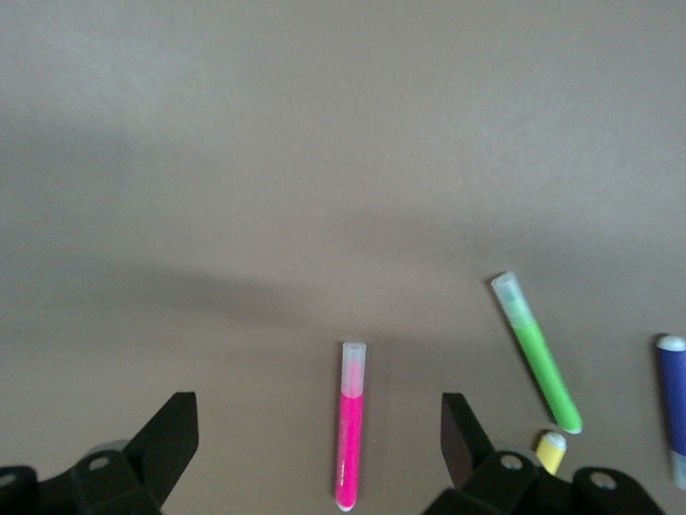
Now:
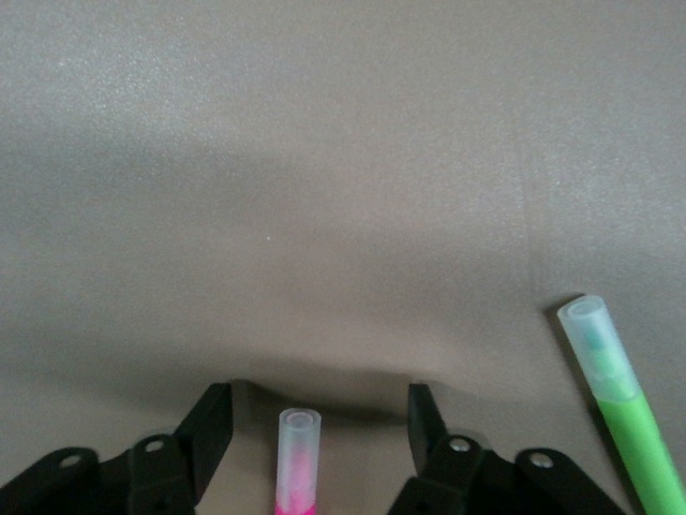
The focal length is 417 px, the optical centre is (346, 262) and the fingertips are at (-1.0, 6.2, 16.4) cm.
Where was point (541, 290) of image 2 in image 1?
[483, 270]
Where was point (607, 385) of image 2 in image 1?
[517, 319]
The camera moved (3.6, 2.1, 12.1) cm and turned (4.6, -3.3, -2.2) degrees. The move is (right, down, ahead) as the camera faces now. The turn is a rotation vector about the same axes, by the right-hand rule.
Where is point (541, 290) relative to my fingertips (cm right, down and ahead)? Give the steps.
Match in image 1: (483, 270)
Lens distortion: small
Without the rotation = (483, 270) rotated by (-4.6, 3.3, 2.2) degrees = (510, 310)
Disparity in x = 510 - 541 = -31 px
Pixels from centre = 510 - 346 = 164 px
Depth = (focal length * move right - pixels from centre * move ahead) / disparity = (417 * 3.6 - 164 * 12.1) / (-31) = (1501.2 - 1984.4) / (-31) = -483.2 / (-31) = 15.6 cm
Right of the camera = (x - centre x) * depth / focal length = (541 - 346) * 15.6 / 417 = 7.3 cm
Down from the camera = (y - centre y) * depth / focal length = (290 - 262) * 15.6 / 417 = 1.0 cm
Offset = (right, down, depth) - fingertips = (7.3, 1.0, 15.6) - (-1.0, 6.2, 16.4) = (8.3, -5.2, -0.8) cm
Is that point where the fingertips would close? no
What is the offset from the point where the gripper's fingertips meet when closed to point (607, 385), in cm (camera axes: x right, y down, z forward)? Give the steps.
Match in image 1: (517, 319)
Lens distortion: small
Without the rotation = (517, 319) rotated by (-4.6, 3.3, 2.2) degrees = (546, 363)
Disparity in x = 546 - 607 = -61 px
Pixels from centre = 546 - 346 = 200 px
Depth = (focal length * move right - pixels from centre * move ahead) / disparity = (417 * 3.6 - 200 * 12.1) / (-61) = (1501.2 - 2420) / (-61) = -918.8 / (-61) = 15.1 cm
Right of the camera ~ 9.6 cm
Down from the camera ~ 4.5 cm
Offset = (right, down, depth) - fingertips = (9.6, 4.5, 15.1) - (-1.0, 6.2, 16.4) = (10.6, -1.7, -1.3) cm
Is that point where the fingertips would close? no
